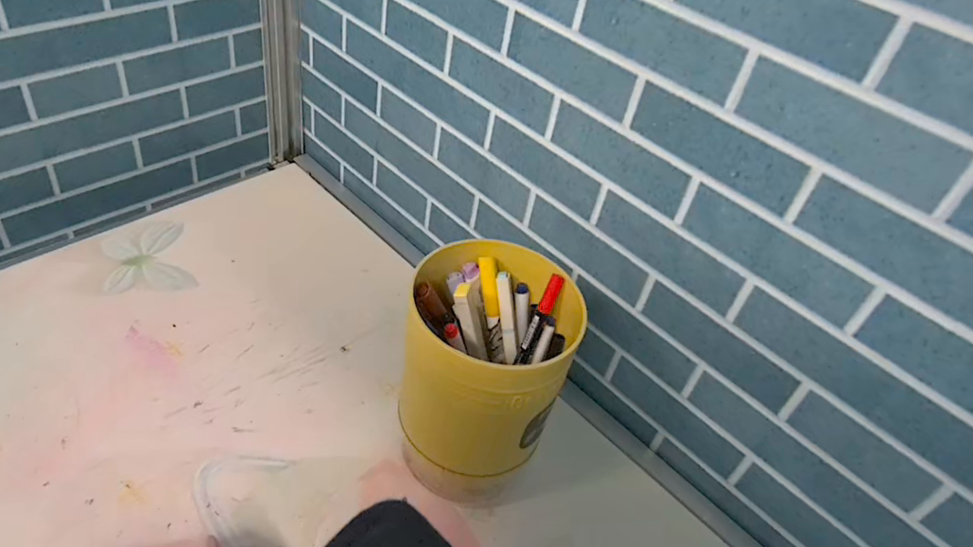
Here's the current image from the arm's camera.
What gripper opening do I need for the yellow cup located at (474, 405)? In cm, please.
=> 10.2 cm
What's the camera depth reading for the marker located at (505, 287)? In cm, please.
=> 45.3 cm
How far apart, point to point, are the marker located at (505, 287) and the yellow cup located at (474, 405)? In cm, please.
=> 8.9 cm
